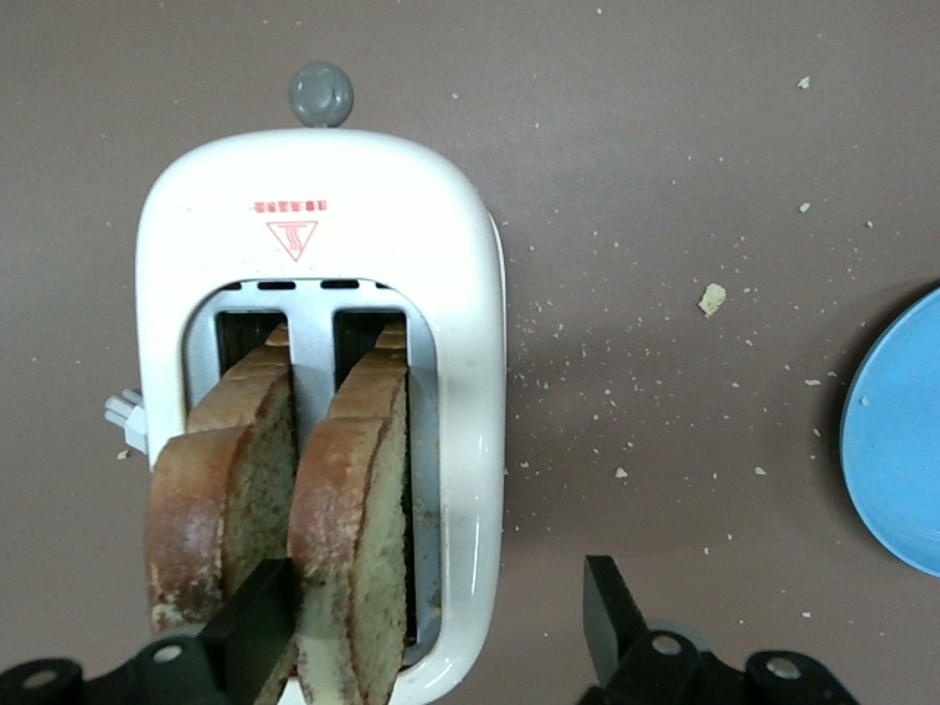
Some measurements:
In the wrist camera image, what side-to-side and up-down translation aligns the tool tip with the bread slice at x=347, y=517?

left 0.9 inches; up 0.9 inches

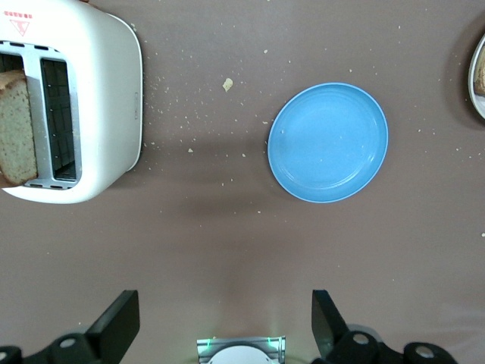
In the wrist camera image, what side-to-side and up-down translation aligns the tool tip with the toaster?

left 6.1 inches; up 7.1 inches

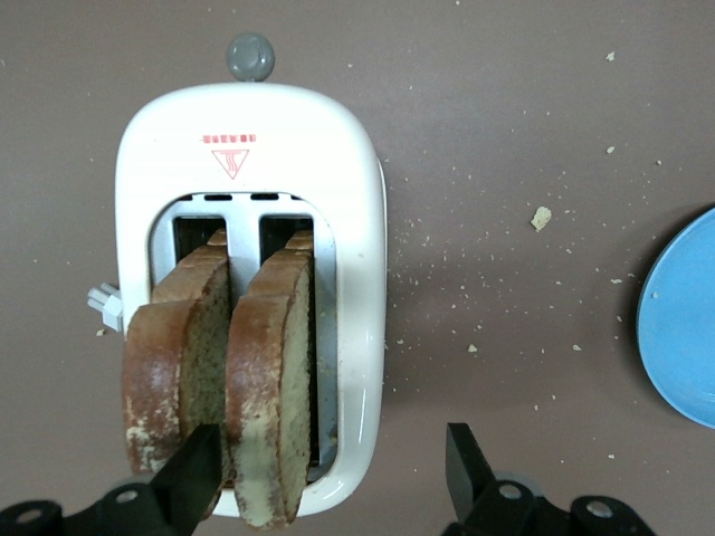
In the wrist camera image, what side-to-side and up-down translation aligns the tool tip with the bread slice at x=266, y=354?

left 0.9 inches; up 1.4 inches

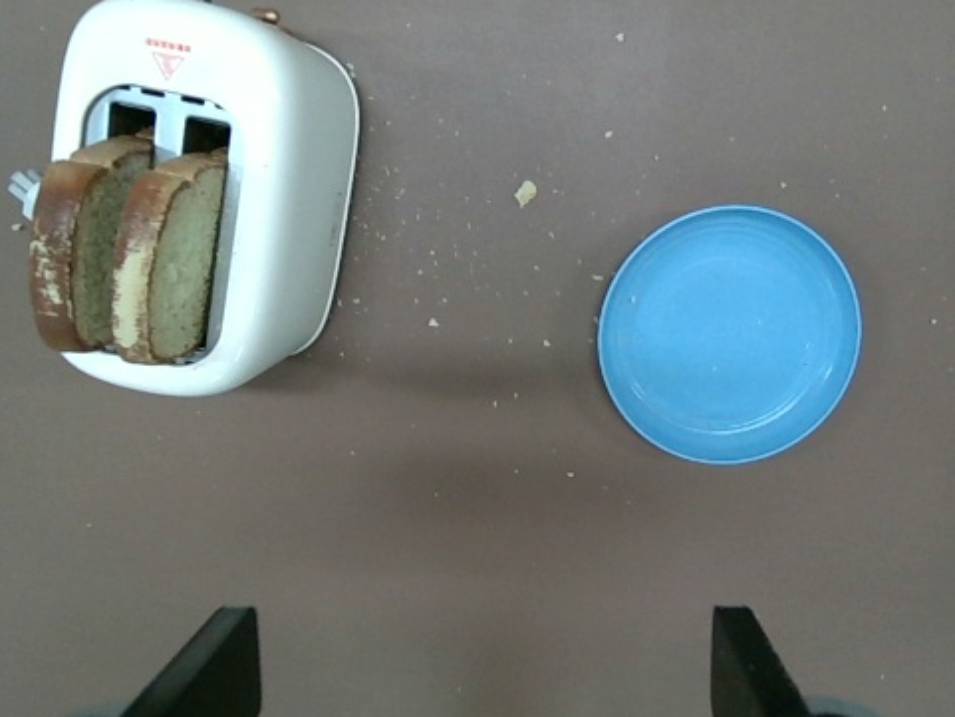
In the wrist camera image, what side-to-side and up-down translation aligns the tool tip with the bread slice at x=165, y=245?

left 6.7 inches; up 3.4 inches

